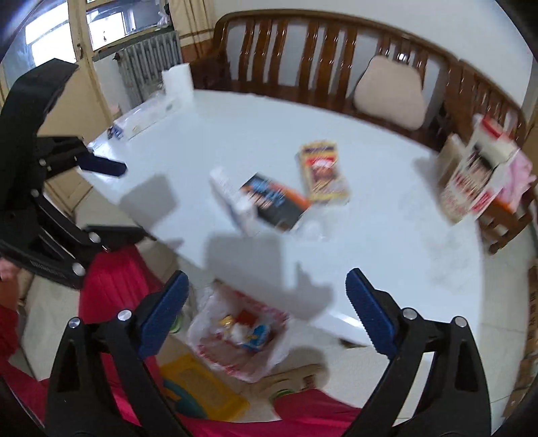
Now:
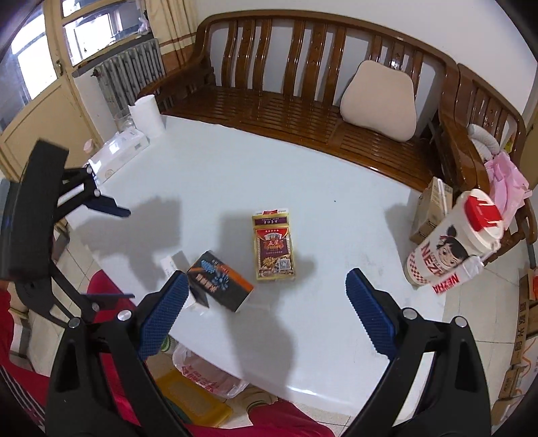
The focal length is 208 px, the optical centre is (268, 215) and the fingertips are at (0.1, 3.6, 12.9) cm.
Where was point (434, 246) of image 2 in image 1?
[465, 168]
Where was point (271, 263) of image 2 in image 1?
[322, 186]
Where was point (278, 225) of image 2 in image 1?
[327, 153]
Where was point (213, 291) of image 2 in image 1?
[266, 207]
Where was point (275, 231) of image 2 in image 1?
[324, 159]
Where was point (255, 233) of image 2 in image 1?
[304, 161]
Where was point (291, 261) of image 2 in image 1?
[342, 184]
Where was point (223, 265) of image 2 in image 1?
[276, 182]
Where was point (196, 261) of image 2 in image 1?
[245, 182]
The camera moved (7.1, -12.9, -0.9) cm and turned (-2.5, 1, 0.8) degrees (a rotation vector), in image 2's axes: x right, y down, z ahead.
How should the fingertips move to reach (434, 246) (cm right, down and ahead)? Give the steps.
Same point in image 1: (465, 168)
Lens distortion: too large to triangulate
Depth by eye: about 21.7 cm
Right of the camera: about 23.1 cm
Down from the camera: about 4.2 cm
Offset = (right, down, depth) - fingertips = (23.1, 4.2, 21.7) - (0.1, 3.6, 12.9) = (23.0, 0.6, 8.8) cm
Is that point where the fingertips would close? no
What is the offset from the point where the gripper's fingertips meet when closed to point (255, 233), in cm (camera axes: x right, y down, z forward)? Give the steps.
Same point in image 1: (304, 161)
Lens distortion: small
Without the rotation = (304, 161) rotated by (2.5, -1, -0.8) degrees = (300, 151)
Parallax in y = 151 - 233 = -82 px
Pixels from centre = 151 - 215 = -64 px
Depth = (focal length * move down - pixels from centre * move ahead) / parallax = (208 * (-12.9) - (-64) * (-0.9)) / (-82) = (-2683.2 - 57.6) / (-82) = -2740.8 / (-82) = 33.4 cm
Right of the camera = (x - centre x) * depth / focal length = (255 - 268) * 33.4 / 208 = -2.1 cm
Down from the camera = (y - centre y) * depth / focal length = (233 - 215) * 33.4 / 208 = 2.9 cm
Offset = (right, down, depth) - fingertips = (-2.1, 2.9, 33.4) - (0.1, 3.6, 12.9) = (-2.2, -0.7, 20.5) cm
Is that point where the fingertips would close? no
